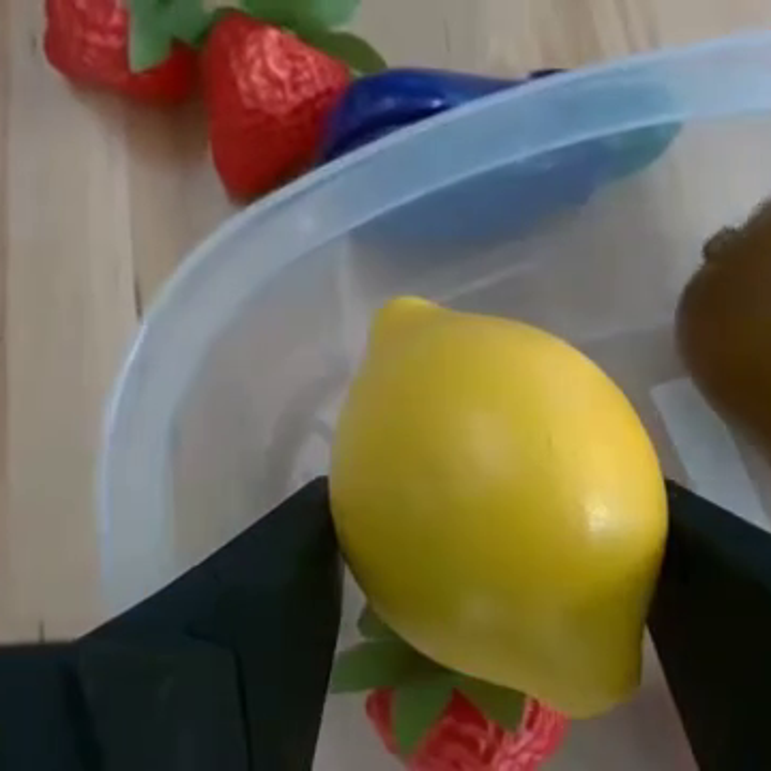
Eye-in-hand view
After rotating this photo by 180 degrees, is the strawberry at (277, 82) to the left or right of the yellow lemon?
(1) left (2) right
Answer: 2
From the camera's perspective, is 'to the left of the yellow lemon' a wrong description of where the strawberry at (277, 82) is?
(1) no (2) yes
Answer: 1
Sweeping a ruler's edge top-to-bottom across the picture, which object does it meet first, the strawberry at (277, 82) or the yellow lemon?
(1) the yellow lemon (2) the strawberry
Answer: 2
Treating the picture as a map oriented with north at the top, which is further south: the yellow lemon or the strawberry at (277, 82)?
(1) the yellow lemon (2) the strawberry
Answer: 1
